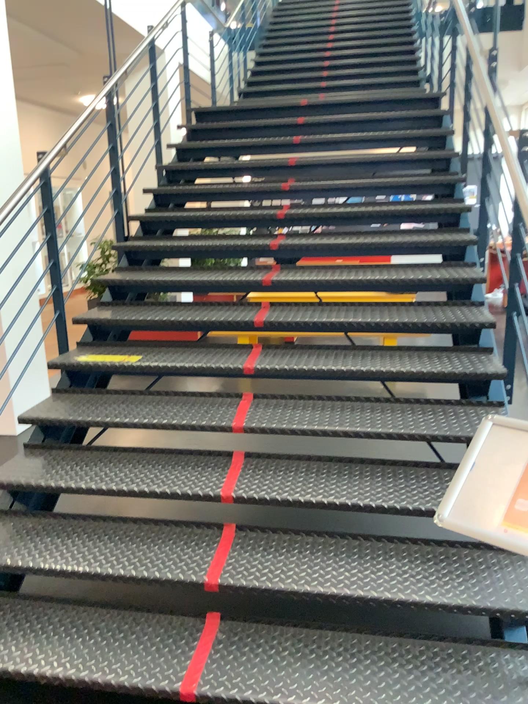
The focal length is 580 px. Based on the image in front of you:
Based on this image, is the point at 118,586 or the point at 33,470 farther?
the point at 33,470

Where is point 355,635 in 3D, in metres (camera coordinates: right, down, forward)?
(0.30, 0.97, 1.94)

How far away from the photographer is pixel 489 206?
334 cm

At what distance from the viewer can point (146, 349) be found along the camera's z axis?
3053 millimetres

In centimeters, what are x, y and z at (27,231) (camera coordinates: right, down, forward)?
(-163, -78, 404)

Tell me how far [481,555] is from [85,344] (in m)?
2.22

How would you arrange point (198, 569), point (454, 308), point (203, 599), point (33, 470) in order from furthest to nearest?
point (454, 308) > point (33, 470) > point (203, 599) > point (198, 569)

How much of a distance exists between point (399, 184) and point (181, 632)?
3.09 meters

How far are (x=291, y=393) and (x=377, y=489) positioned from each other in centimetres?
60

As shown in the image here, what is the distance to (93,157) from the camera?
347 centimetres

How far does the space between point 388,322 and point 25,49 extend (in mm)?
3859

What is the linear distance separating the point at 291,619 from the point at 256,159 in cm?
321

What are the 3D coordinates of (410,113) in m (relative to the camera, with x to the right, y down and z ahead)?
(1.08, -1.69, 4.28)

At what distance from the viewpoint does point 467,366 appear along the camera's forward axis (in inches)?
104

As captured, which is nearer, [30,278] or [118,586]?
[118,586]

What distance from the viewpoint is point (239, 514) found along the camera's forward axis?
2.27 meters

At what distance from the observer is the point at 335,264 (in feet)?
10.5

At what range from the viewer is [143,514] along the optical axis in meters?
2.37

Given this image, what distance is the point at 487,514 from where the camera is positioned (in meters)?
1.20

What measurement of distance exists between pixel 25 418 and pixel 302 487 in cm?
129

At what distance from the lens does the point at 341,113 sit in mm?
4480

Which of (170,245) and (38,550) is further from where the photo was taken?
(170,245)

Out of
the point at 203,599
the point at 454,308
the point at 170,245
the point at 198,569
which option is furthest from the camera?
the point at 170,245
